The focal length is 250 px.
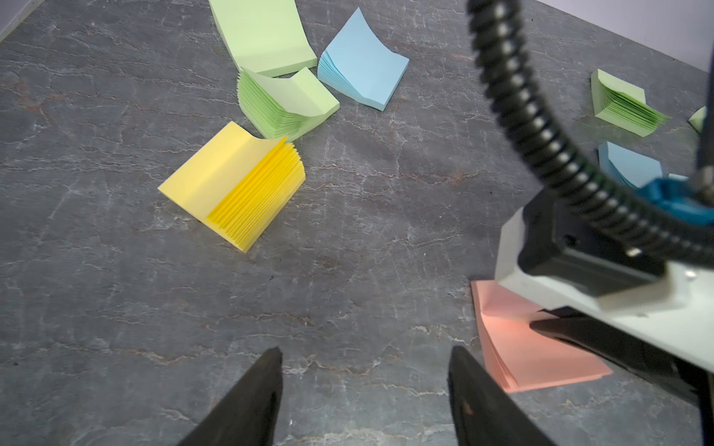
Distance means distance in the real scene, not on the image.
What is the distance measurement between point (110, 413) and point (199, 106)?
0.215 m

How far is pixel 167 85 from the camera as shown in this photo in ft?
0.734

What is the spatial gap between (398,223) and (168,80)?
9.47 inches

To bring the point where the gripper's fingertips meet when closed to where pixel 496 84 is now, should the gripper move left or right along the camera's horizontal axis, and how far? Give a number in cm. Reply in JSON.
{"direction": "right", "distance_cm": 3.0}

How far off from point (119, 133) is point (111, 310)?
0.130 meters

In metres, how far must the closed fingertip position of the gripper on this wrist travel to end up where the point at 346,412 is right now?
0.103

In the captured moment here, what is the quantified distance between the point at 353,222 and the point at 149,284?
15.1 centimetres

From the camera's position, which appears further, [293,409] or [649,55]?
[649,55]

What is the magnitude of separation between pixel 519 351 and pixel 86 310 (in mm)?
301

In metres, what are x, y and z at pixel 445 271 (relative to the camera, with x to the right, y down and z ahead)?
(0.074, 0.041, 0.217)

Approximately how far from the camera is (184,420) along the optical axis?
0.152 meters

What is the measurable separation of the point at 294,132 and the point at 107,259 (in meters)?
0.160

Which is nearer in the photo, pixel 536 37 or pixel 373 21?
pixel 373 21

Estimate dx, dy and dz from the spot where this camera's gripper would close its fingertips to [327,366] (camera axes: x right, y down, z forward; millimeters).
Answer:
(-23, 46, 81)

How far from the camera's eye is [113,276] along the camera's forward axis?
0.169 meters

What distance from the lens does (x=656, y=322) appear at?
98 millimetres

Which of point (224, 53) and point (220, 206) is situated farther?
point (224, 53)

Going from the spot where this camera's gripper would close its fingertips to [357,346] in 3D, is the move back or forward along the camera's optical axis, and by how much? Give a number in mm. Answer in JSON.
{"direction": "forward", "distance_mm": 89}

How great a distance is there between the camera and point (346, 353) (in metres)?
0.181

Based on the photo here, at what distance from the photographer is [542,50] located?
0.361 metres

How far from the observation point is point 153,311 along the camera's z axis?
167mm

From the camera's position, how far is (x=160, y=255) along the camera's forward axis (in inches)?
7.03

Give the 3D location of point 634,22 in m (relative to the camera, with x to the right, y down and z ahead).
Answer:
(0.463, -0.313, 0.421)

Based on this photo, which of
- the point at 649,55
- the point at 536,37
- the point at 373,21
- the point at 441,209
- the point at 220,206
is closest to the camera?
the point at 220,206

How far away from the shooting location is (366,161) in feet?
0.784

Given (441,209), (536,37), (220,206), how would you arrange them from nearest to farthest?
(220,206)
(441,209)
(536,37)

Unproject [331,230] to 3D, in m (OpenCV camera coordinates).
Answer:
(-0.024, 0.008, 0.209)
